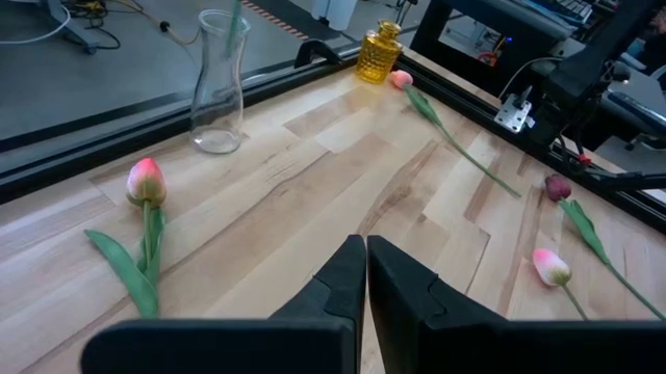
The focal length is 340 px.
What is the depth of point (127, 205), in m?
0.307
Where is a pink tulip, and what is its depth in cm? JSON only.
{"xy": [147, 188], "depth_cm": 29.4}
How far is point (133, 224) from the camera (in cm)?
29.5
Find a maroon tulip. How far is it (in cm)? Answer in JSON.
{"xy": [558, 187], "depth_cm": 52.4}
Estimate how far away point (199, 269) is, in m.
0.285
